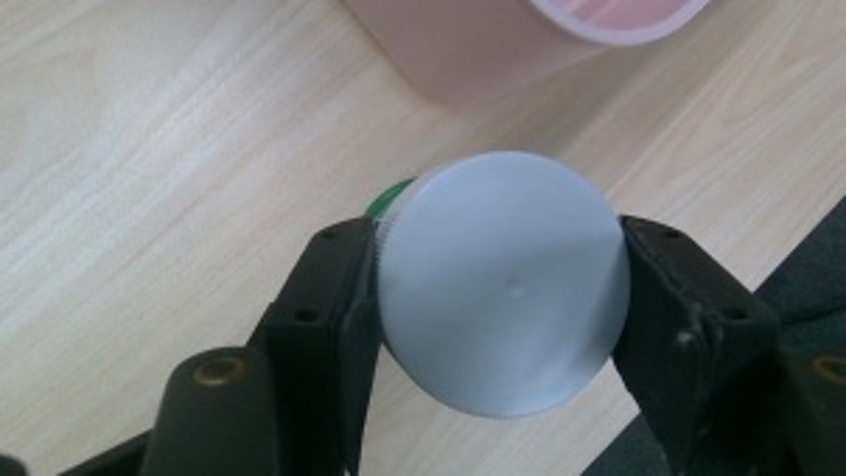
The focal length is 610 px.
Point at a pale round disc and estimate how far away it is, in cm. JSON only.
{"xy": [500, 267], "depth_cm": 9.2}
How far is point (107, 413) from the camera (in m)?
0.216
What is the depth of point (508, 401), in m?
0.092
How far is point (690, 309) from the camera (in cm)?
7.6
